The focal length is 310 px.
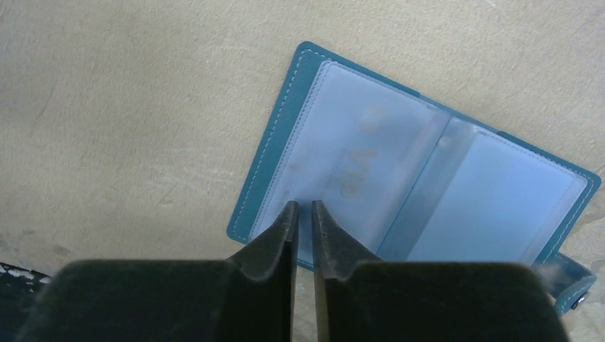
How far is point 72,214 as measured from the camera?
164mm

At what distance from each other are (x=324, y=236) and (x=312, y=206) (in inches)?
1.82

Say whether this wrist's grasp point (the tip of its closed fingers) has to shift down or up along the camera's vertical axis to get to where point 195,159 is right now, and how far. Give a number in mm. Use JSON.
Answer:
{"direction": "up", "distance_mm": 23}

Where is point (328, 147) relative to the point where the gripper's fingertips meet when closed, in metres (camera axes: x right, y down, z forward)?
(0.011, -0.029, -0.001)

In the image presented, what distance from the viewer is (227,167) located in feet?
0.51

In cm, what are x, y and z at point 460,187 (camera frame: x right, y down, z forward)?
(7.2, 0.5, 14.6)

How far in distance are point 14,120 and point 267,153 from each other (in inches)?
5.02

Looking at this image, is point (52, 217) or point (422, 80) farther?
point (52, 217)

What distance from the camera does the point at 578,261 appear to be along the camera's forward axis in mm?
162

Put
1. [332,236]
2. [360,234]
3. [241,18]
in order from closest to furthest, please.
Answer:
[332,236]
[241,18]
[360,234]

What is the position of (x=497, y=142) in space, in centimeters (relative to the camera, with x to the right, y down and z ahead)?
(8.6, -1.5, 13.9)

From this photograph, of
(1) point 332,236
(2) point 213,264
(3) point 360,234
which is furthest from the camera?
(3) point 360,234

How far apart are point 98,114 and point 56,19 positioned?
4.4cm

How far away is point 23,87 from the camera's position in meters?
0.15

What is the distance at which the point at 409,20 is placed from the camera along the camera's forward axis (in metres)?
0.14

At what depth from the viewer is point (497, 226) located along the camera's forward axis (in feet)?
0.49

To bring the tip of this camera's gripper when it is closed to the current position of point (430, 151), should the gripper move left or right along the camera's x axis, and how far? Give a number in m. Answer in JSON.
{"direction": "right", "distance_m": 0.060}

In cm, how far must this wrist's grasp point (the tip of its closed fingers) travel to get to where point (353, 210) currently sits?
2.5

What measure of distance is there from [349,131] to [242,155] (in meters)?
0.05

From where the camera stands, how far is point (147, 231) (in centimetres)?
16.5

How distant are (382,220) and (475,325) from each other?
12.9 cm

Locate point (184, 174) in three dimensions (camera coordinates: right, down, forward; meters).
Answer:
(-0.063, -0.001, 0.157)

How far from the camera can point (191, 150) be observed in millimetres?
153

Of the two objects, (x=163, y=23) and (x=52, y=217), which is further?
(x=52, y=217)

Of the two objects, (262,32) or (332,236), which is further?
(262,32)

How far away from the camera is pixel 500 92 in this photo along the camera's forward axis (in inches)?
5.59

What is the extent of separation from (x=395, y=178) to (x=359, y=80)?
0.163 ft
